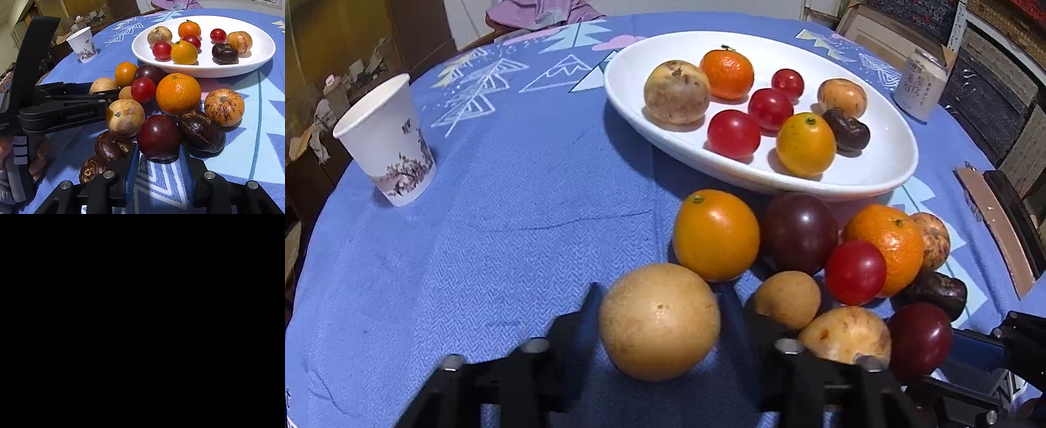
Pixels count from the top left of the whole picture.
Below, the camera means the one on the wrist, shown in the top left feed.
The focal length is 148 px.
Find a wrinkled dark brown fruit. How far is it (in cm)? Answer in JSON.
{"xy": [112, 146], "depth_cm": 10.9}
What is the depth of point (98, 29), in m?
0.99
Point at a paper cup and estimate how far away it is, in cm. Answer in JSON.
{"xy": [83, 47], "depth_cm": 31.6}
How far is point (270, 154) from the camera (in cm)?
10.5
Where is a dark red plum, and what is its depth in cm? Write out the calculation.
Location: (158, 137)
Endpoints: (137, 132), (181, 141)
Apparent span = sqrt((181 - 137)^2 + (141 - 132)^2) = 45 px
Actual span ≈ 3.6 cm
Distance = focal length * actual span / apparent span = 148 * 3.6 / 45 = 11.8 cm
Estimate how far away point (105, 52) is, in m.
0.35
